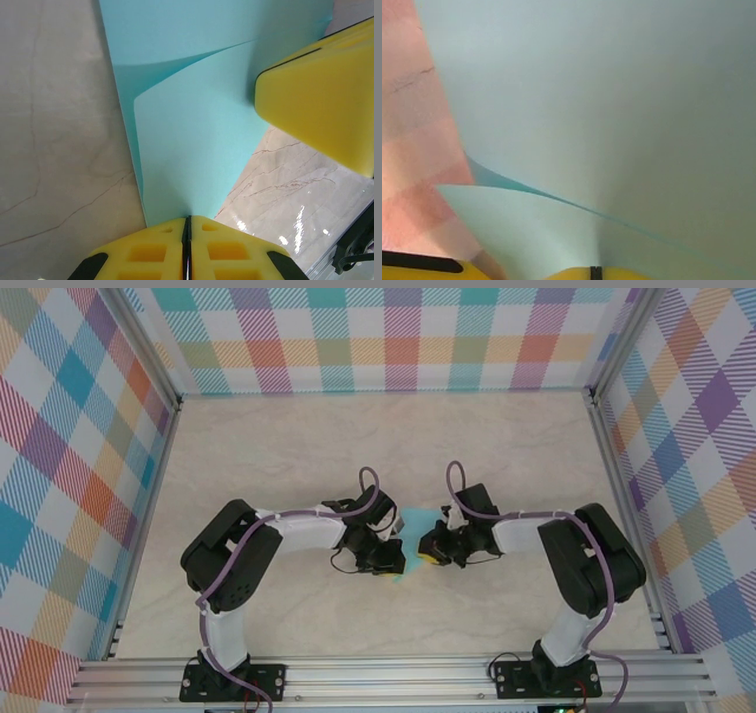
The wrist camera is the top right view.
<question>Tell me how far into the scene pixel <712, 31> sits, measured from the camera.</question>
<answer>~2.0 in</answer>
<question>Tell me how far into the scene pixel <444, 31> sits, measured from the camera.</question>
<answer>~4.1 in</answer>
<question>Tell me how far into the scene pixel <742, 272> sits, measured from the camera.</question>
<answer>~2.6 in</answer>
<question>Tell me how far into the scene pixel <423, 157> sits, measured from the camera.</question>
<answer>~6.4 in</answer>
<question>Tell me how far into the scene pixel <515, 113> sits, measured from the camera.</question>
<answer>~3.8 in</answer>
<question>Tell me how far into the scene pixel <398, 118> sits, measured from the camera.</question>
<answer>~6.5 in</answer>
